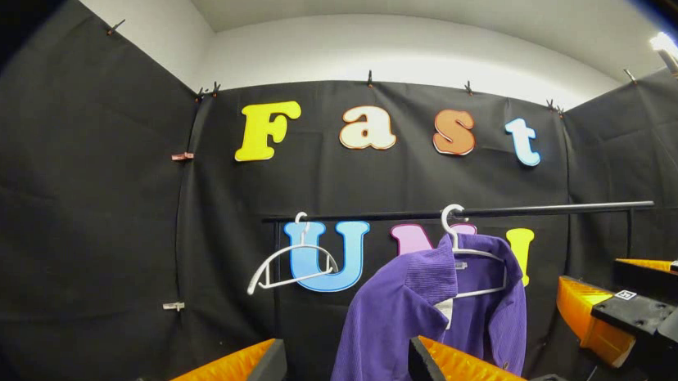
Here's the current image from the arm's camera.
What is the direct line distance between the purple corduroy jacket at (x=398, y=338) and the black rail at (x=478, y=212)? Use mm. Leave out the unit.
294
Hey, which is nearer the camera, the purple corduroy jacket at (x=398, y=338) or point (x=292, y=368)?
purple corduroy jacket at (x=398, y=338)
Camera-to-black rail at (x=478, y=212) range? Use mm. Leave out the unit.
427
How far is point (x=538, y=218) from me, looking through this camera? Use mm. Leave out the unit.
917
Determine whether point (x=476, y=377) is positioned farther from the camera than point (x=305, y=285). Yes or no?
No
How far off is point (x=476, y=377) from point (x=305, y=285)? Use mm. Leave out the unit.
961
